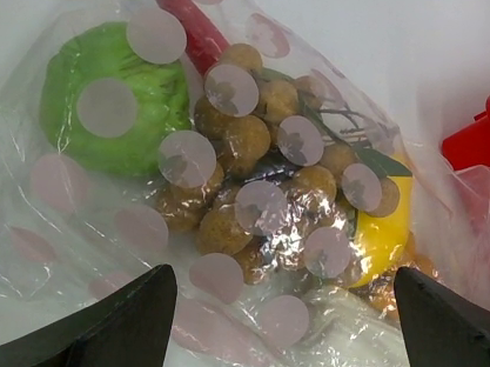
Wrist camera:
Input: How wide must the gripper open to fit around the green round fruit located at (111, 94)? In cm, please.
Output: 6.3cm
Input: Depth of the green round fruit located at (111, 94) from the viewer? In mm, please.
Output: 201mm
